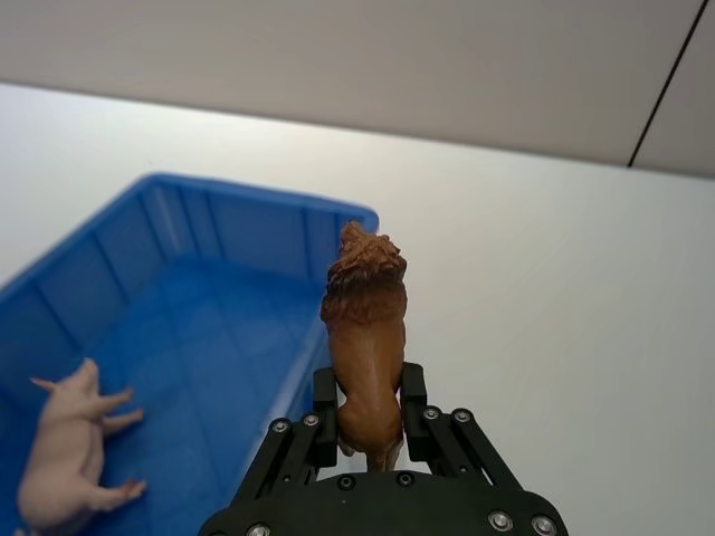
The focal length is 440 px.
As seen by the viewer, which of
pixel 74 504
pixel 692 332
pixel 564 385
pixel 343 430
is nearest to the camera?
pixel 343 430

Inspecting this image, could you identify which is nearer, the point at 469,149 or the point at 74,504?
the point at 74,504

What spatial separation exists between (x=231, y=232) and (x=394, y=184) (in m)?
0.186

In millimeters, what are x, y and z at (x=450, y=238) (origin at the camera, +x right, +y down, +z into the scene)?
(83, -26, 383)

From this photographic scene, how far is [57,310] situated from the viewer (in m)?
0.261

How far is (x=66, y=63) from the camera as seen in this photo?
61.1cm

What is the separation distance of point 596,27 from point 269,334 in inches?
16.07

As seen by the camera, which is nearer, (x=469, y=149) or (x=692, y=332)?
(x=692, y=332)

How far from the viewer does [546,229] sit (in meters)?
0.392

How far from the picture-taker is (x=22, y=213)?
409mm

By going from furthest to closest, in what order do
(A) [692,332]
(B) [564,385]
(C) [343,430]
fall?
(A) [692,332]
(B) [564,385]
(C) [343,430]

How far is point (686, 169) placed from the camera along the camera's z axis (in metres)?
0.468

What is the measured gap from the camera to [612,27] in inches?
15.95

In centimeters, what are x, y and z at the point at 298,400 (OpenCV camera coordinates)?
(-2.5, 5.8, 19.5)

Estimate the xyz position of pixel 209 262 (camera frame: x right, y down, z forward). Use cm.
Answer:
(-11.7, -0.4, 35.2)

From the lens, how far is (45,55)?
2.016ft

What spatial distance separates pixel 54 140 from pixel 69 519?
0.482 metres

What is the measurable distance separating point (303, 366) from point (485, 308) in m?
0.170

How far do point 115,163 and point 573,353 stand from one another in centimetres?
47.9

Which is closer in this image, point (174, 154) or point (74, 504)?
point (74, 504)

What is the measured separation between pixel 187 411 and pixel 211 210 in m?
0.142

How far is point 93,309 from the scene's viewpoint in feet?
0.937

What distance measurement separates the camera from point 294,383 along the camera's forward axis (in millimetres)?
194
